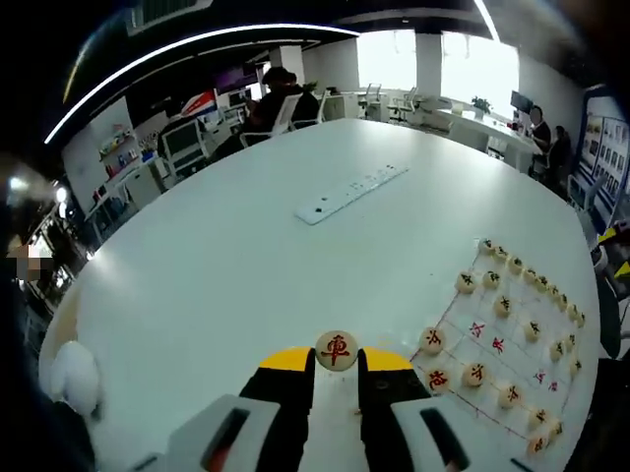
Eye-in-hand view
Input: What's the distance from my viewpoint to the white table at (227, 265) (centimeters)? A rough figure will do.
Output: ~28 centimeters
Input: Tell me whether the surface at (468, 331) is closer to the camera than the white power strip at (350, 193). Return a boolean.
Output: true
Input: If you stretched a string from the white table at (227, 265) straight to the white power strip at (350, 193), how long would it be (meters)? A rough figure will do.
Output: ~0.25 meters
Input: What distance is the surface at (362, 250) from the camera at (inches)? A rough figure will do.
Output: ~11 inches
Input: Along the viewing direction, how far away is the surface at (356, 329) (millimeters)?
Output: ~202 millimeters
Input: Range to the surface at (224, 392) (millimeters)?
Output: ~158 millimeters
